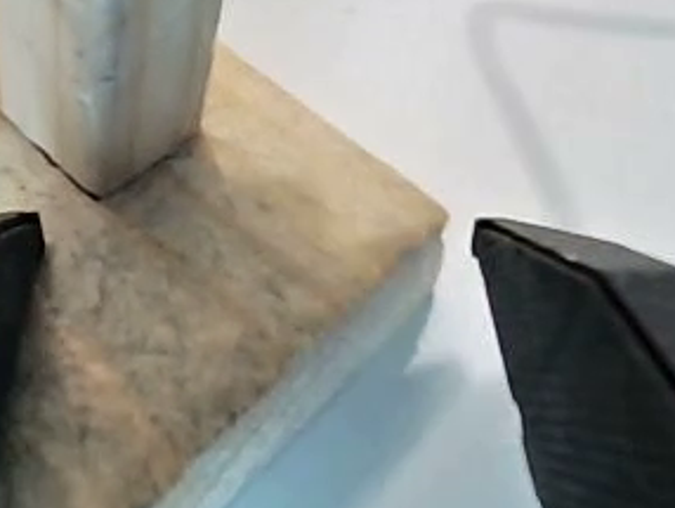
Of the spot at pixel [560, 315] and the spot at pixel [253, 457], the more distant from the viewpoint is the spot at pixel [253, 457].
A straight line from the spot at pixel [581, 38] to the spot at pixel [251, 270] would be 4 inches long.
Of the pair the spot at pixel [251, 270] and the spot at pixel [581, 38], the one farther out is the spot at pixel [581, 38].
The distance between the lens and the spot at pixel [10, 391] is 3 inches.
